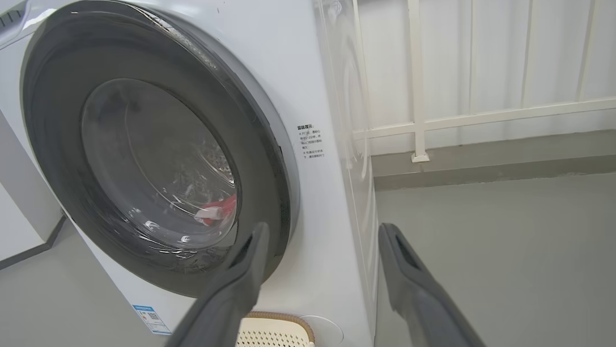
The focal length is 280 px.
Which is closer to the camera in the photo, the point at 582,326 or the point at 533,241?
the point at 582,326

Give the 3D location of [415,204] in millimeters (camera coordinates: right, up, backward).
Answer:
(438, -127, -1117)

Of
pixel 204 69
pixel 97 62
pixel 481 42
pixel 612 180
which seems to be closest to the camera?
pixel 204 69

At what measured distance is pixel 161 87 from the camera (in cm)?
38.5

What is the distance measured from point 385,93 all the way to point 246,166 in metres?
1.14

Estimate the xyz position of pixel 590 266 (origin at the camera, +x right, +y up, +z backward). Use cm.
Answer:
(72.3, -23.3, -64.2)

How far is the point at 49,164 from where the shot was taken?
490mm

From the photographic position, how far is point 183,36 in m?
0.32

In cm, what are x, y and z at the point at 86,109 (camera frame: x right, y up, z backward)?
(-35.6, 10.3, -45.9)

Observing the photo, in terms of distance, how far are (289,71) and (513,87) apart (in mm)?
1255

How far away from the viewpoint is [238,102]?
33.0cm

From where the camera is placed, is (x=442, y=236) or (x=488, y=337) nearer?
(x=488, y=337)

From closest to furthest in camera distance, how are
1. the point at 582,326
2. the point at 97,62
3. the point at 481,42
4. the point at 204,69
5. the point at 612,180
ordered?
the point at 204,69, the point at 97,62, the point at 582,326, the point at 612,180, the point at 481,42

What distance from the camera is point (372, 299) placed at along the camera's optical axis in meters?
0.60

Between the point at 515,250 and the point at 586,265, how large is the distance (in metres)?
0.16

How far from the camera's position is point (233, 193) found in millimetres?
556

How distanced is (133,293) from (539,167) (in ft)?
4.73

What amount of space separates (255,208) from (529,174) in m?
1.18

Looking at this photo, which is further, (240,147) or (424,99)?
(424,99)

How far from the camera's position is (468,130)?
135.0 cm

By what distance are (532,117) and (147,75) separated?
138.5 centimetres

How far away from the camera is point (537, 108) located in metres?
1.13

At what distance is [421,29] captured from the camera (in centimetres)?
124.0
